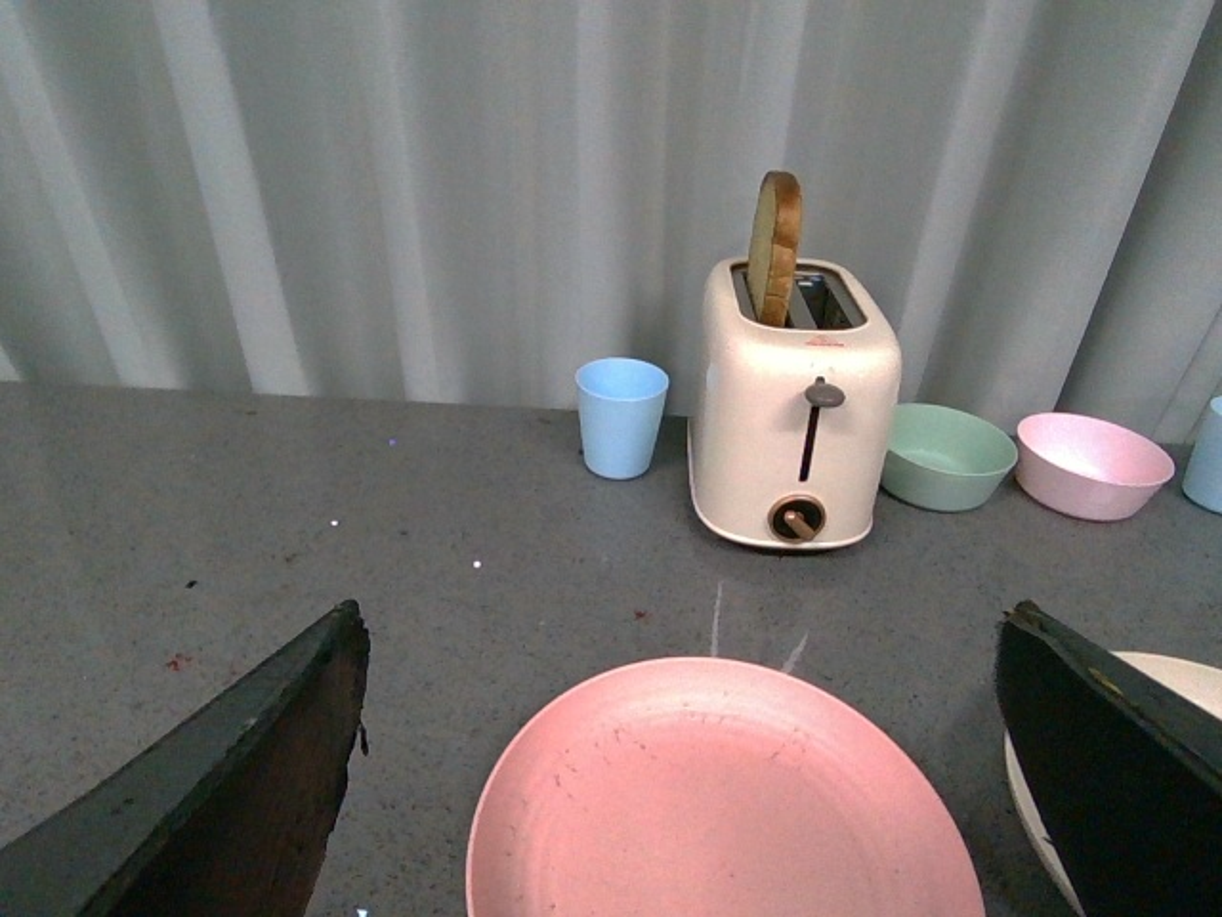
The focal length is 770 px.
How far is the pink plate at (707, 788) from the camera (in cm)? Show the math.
True span ~ 22.0 cm
Edge pixels: (485, 787), (932, 787)
Apparent span = 932 - 485 = 447 px
Distance from the camera = focal length * true span / apparent span = 770 * 22.0 / 447 = 37.9 cm
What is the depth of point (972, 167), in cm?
62.6
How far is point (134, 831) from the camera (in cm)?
6.1
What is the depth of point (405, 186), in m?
0.64
